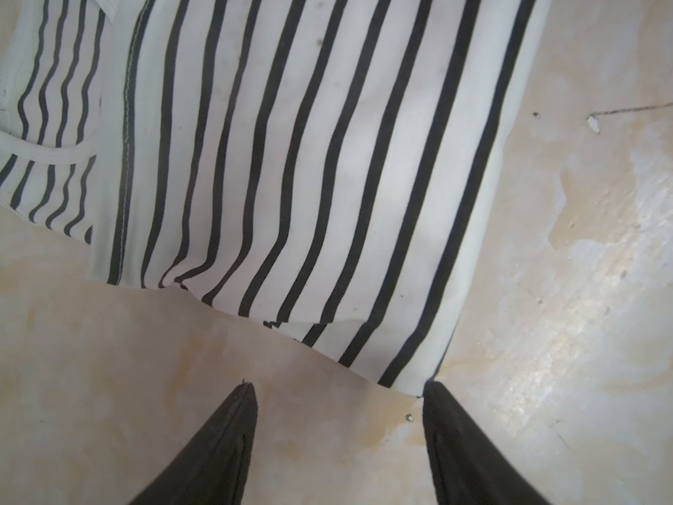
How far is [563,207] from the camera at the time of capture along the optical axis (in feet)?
0.39

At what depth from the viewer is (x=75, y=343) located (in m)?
0.19

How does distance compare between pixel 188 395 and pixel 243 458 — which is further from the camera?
pixel 188 395

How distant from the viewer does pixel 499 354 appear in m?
0.13

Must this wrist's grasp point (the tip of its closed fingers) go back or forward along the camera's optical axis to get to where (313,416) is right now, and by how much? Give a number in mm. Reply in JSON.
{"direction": "forward", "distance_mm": 55}

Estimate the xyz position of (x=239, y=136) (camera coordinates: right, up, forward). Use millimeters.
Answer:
(-51, 57, 145)

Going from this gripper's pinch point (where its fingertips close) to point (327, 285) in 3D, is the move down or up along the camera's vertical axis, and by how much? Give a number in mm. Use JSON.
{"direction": "up", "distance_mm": 33}

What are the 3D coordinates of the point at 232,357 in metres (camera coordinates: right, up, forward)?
(-0.059, -0.055, 0.161)

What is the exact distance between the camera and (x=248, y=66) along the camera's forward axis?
0.14 m

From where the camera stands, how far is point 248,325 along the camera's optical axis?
0.16 m

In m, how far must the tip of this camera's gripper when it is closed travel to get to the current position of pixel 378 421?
0.06

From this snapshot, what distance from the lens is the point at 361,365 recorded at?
0.14 meters

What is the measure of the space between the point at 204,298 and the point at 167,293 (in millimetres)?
28

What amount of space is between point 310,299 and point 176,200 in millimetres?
96

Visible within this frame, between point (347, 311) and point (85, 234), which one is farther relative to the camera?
point (85, 234)

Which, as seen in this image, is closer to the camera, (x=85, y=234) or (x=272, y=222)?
(x=272, y=222)

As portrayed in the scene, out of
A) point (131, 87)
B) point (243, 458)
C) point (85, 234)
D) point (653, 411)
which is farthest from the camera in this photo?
point (85, 234)

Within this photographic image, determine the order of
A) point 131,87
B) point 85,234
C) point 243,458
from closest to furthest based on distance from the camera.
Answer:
point 243,458
point 131,87
point 85,234

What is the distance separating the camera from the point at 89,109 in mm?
181

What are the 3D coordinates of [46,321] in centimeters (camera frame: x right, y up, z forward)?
(-20.4, -4.5, 19.9)

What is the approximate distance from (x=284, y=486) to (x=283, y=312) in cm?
8.9

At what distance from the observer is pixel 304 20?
13.1 centimetres

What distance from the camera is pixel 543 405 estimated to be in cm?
12.4

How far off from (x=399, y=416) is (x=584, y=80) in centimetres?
16.0

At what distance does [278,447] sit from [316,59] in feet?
0.61

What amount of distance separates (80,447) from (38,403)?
0.152 ft

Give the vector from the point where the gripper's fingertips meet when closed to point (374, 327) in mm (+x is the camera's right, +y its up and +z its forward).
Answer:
(20, 14, 44)
